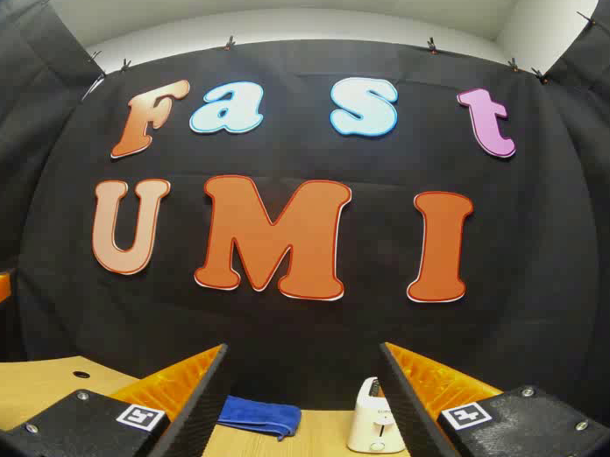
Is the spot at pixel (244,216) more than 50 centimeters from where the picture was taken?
yes
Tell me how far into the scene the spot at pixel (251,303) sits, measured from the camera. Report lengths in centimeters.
58.7 centimeters
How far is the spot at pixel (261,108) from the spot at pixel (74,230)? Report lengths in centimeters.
70.6 centimeters
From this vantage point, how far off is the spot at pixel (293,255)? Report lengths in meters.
0.599 meters
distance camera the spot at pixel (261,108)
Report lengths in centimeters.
72.8 centimeters
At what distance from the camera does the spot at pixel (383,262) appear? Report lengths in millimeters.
584 millimeters
